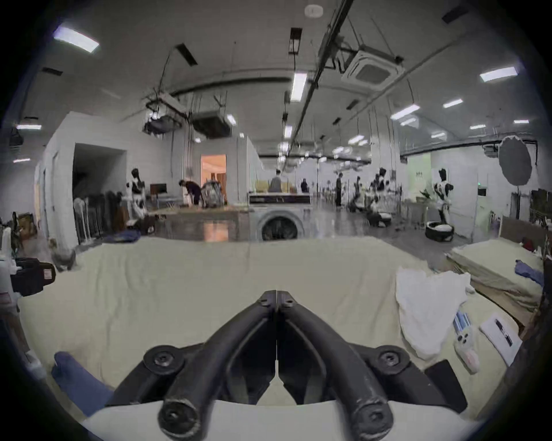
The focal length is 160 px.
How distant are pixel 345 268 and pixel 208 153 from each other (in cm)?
693.3

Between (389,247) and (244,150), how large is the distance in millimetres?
6328

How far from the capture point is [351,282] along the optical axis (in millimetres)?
515

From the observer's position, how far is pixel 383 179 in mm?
3530

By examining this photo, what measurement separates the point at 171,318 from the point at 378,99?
22.672 feet

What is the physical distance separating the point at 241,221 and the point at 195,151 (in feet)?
20.161

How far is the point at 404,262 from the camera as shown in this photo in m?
0.603

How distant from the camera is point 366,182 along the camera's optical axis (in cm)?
627.5

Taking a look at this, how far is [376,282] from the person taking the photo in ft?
1.603

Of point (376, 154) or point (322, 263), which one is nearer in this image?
point (322, 263)

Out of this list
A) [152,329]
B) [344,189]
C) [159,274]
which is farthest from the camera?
[344,189]

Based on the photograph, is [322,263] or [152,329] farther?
[322,263]

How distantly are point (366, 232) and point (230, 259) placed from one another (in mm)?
3512

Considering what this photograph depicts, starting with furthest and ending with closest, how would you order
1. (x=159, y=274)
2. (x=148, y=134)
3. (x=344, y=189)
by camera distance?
(x=344, y=189) → (x=148, y=134) → (x=159, y=274)

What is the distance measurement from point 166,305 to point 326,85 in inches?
291.26

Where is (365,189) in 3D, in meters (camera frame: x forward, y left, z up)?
(6.147, -3.767, 1.293)

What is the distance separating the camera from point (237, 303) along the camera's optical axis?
0.436m

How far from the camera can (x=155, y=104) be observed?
341.3 cm

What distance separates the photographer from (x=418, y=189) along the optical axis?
138.14 inches

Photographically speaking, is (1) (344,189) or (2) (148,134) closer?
(2) (148,134)

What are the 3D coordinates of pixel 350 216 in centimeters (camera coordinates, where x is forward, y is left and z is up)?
(539.4, -263.5, 13.1)

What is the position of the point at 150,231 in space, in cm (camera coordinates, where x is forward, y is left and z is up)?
(312.4, 295.3, -25.8)

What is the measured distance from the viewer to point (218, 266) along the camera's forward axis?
661 millimetres
